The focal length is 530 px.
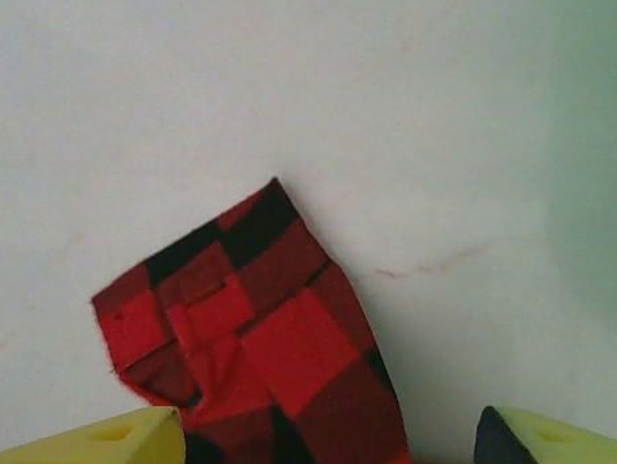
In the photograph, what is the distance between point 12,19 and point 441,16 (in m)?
0.211

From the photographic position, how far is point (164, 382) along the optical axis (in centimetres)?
22.6

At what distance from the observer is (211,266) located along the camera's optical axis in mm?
227

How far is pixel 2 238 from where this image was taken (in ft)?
0.861

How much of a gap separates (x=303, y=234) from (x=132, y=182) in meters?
0.087

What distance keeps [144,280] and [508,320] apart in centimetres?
15.5

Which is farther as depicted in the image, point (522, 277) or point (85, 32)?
point (85, 32)

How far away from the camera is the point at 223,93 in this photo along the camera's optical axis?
237mm

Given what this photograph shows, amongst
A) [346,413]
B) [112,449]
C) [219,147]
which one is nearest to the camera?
[112,449]

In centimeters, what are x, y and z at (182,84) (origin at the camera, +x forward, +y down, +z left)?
(24.3, -6.7, 5.7)

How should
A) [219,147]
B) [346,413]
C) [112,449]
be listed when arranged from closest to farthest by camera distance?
[112,449]
[346,413]
[219,147]

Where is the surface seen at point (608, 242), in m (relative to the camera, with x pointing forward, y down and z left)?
(0.193, 0.004, -0.112)

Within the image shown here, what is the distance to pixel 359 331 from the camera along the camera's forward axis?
0.656 feet

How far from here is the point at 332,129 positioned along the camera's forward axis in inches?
8.79

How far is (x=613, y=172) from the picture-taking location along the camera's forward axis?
0.636 feet

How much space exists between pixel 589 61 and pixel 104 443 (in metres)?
0.208

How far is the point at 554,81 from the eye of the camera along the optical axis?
0.202 m

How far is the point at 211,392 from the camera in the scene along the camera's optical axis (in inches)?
8.39

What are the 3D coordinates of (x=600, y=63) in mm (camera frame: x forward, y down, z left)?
(198, -64, -111)

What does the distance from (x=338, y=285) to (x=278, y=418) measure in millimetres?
56

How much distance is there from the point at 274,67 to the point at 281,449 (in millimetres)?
157

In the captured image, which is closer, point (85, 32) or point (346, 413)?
point (346, 413)

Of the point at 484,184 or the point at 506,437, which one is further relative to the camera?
the point at 484,184
